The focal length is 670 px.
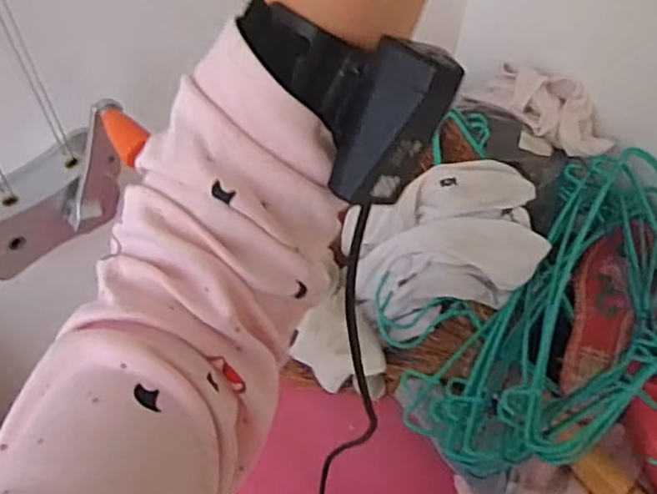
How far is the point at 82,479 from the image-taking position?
23.0 cm

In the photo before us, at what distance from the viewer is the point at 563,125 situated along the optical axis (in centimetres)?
80.4

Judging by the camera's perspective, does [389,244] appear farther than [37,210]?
Yes

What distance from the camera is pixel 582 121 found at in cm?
80.3

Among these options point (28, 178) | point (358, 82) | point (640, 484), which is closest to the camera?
point (358, 82)

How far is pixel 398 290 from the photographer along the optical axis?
76.1cm

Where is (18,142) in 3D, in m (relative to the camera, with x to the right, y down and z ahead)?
(-0.265, -0.090, 0.574)

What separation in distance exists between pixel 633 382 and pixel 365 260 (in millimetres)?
303

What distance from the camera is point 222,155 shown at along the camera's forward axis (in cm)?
28.8

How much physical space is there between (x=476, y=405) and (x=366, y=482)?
21.0cm

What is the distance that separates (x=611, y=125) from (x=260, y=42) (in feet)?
2.376

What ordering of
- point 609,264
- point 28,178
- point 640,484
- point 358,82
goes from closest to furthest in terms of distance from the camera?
point 358,82, point 28,178, point 640,484, point 609,264

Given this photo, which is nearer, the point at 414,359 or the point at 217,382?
the point at 217,382

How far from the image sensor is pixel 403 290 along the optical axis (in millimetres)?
759

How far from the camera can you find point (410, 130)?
0.877 feet

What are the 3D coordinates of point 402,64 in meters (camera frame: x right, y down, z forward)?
(0.028, -0.069, 0.255)

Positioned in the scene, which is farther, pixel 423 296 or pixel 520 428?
pixel 423 296

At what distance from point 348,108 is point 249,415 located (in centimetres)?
15.1

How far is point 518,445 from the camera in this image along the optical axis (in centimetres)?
61.7

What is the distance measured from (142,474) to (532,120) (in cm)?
70.0

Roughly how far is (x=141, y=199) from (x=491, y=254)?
1.661 ft

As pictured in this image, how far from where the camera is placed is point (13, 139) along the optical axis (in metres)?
0.569

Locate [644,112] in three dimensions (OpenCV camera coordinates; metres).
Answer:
(0.398, -0.170, 0.845)
